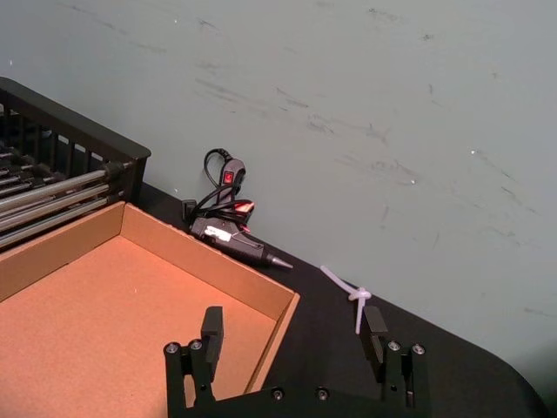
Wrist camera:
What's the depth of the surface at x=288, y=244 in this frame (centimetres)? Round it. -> approximately 44 cm
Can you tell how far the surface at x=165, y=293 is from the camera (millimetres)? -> approximately 313 mm
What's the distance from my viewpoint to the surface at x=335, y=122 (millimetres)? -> approximately 365 mm
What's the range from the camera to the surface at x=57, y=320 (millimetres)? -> approximately 252 mm
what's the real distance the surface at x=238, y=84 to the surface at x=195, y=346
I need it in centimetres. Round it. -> approximately 31 cm
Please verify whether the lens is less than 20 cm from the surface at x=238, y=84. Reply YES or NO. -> NO
